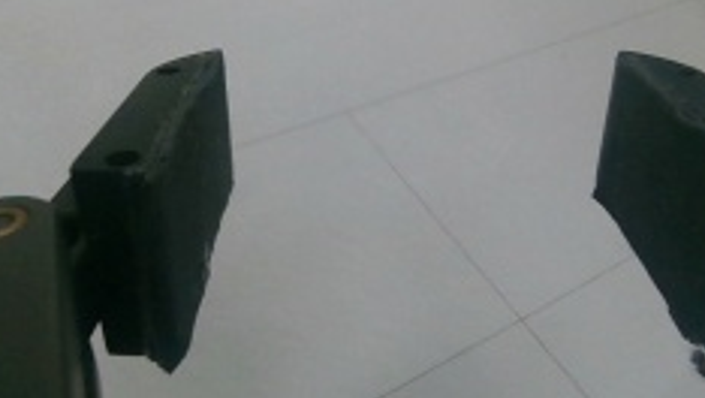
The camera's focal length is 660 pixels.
**Quick check: how far is the surface at (305, 212) from the surface at (296, 7)? Use a full sentence.**
Taking depth into account, the surface at (305, 212) and the surface at (296, 7) are 11.1 centimetres apart.

**How far off is the surface at (179, 52) from whoever took this picture? Use a full sentence.**
Measured from the camera, the surface at (179, 52) is 24.2 centimetres away.

**Give the depth of the surface at (305, 212) relative to the camera. Use a full sentence.**
From the lens, the surface at (305, 212) is about 19.4 centimetres away.

**If you measured from the camera, how much farther would the surface at (317, 1) be than the surface at (122, 221)? Use a full sentence.**
Along the optical axis, the surface at (317, 1) lies beyond the surface at (122, 221) by 19.1 centimetres.

**Is it the surface at (688, 236) or the surface at (296, 7) that's closer to the camera? Use a full sentence.**
From the camera's viewpoint, the closer of the surface at (688, 236) and the surface at (296, 7) is the surface at (688, 236).

**How much distance separates the camera from the surface at (152, 348)? Use a full sentence.**
The surface at (152, 348) sits 8.9 centimetres from the camera.

